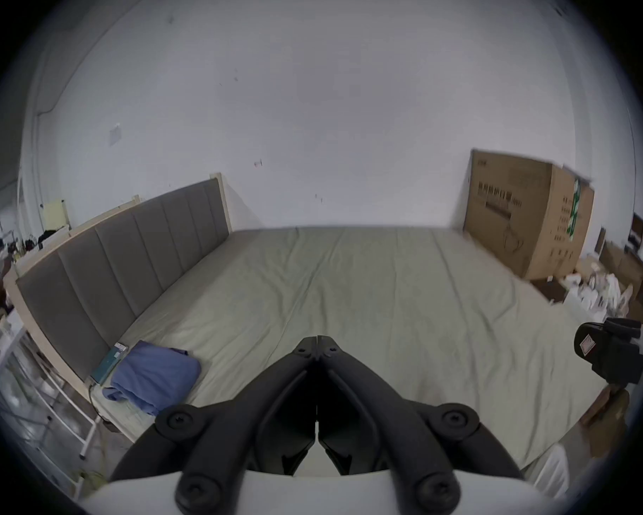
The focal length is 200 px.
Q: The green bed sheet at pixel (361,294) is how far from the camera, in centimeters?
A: 59.4 cm.
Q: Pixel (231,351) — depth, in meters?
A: 0.420 m.
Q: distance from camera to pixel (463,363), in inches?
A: 13.5 in.
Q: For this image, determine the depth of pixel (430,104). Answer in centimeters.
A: 77.7 cm.
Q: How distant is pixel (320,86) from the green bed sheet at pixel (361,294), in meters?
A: 1.026 m.
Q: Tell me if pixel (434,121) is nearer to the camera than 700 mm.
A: No.
